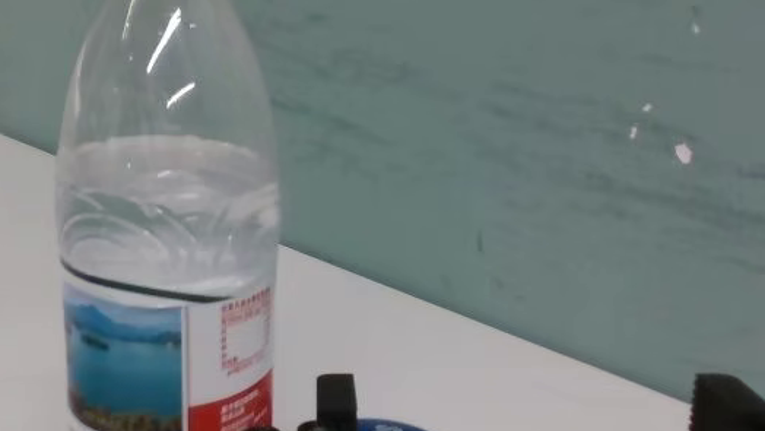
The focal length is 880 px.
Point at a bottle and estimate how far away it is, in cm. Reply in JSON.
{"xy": [167, 148], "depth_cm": 22.7}
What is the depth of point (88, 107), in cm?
23.4
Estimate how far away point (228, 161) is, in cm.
23.5
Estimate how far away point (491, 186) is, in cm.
50.9
